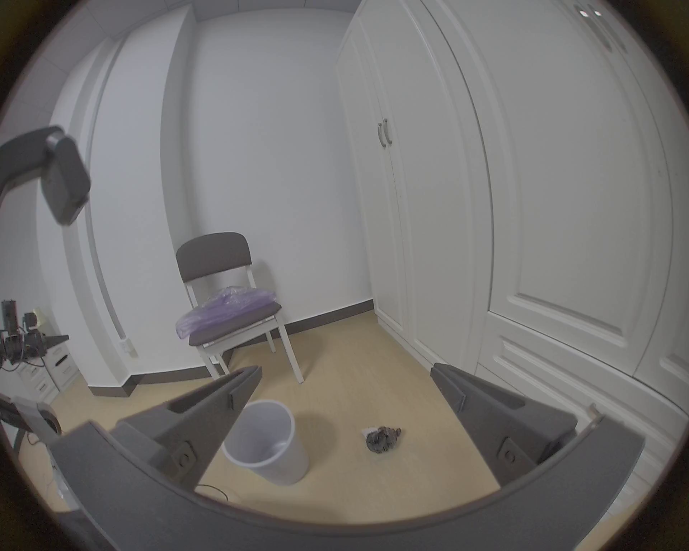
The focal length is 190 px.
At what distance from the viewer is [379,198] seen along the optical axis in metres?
0.836

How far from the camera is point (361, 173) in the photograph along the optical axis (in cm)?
93.2

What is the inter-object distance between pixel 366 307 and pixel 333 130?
1.340 meters

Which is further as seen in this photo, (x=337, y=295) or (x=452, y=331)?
(x=337, y=295)

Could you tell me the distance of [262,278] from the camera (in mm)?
1182

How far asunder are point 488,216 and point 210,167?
143.0 centimetres

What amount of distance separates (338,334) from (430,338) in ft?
2.207

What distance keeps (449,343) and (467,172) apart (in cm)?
55.6

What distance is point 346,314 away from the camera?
4.658 ft

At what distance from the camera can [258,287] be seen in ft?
3.878

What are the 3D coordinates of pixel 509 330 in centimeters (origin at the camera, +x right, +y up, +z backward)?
(40.7, -13.3, -35.3)

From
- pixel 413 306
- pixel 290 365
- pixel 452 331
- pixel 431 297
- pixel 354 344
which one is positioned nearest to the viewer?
pixel 452 331

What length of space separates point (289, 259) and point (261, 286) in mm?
262

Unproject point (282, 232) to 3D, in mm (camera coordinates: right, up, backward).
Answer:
(-401, 282, -1159)

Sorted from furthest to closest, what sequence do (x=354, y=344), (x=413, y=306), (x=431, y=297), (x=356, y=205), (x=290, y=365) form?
(x=356, y=205) → (x=354, y=344) → (x=290, y=365) → (x=413, y=306) → (x=431, y=297)

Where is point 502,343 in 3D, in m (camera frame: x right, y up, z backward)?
(0.412, -0.176, -0.377)

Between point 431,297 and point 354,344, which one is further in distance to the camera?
point 354,344

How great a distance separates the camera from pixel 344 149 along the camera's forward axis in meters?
1.151

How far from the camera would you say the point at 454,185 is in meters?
0.432

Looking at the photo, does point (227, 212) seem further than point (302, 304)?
No

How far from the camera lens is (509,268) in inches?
13.38

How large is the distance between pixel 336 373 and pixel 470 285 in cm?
74.9

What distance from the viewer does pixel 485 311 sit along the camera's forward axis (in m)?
0.427
